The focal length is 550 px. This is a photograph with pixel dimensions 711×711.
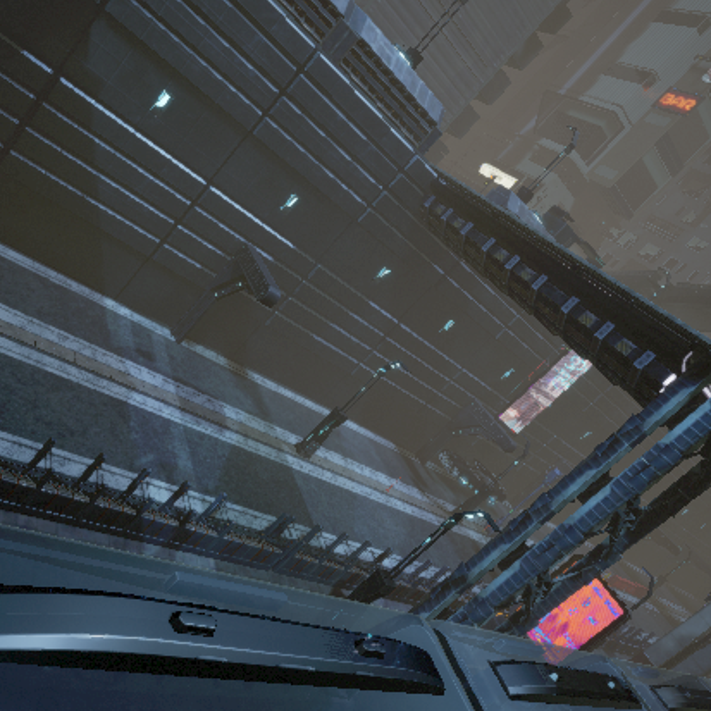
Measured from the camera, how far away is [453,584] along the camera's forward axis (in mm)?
16379

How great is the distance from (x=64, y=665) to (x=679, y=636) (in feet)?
119

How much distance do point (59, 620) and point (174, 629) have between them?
1098 millimetres

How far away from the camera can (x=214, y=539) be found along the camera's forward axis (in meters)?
14.1

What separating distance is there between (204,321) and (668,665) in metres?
30.0

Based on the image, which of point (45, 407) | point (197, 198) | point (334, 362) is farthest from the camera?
point (334, 362)

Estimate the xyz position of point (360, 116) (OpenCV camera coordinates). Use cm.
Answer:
(15, -897, 1983)

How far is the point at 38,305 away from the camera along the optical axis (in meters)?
16.4

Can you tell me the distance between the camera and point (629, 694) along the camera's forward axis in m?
13.5

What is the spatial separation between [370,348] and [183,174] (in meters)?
13.0

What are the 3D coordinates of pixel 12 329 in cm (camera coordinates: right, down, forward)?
(-978, -73, 1462)

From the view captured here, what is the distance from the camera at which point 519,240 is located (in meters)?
19.0

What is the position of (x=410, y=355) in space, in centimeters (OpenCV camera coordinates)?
(266, -15, 2905)

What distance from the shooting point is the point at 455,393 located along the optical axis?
32526 mm

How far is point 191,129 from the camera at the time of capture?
697 inches

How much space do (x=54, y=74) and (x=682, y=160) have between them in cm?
5630

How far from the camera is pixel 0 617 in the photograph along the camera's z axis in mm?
4257

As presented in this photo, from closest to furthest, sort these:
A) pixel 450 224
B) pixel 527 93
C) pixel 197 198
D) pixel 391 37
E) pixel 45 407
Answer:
pixel 45 407 → pixel 197 198 → pixel 450 224 → pixel 391 37 → pixel 527 93

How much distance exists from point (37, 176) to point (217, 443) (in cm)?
1068

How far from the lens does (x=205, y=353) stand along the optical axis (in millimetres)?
23072

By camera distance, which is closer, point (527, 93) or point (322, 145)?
point (322, 145)

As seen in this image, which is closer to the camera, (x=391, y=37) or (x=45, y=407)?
(x=45, y=407)

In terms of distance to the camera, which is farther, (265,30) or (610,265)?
(610,265)
